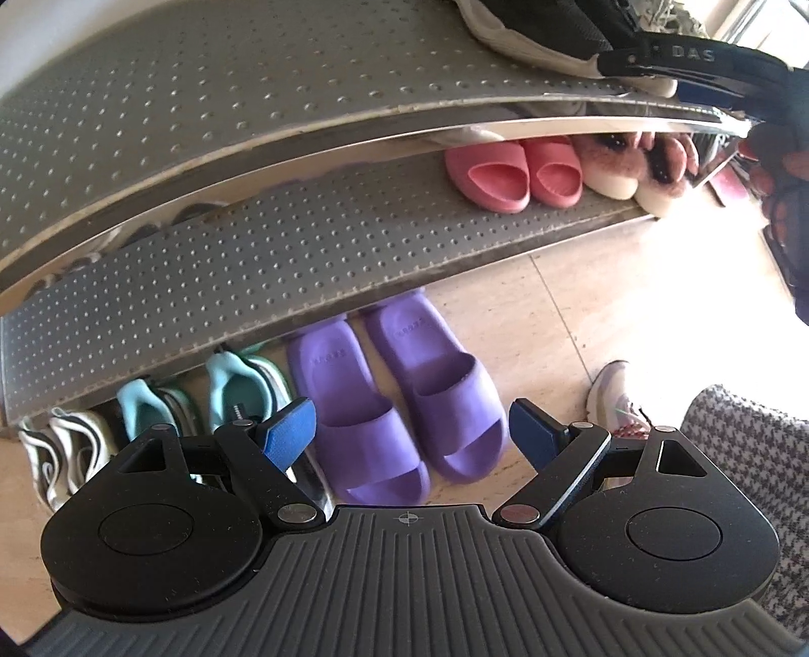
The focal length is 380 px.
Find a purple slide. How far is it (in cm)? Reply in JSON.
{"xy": [453, 402], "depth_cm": 37.5}
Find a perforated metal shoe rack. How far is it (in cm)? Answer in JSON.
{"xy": [197, 105], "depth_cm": 17.2}
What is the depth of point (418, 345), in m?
0.44
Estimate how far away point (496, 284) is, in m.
0.52
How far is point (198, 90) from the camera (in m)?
0.18
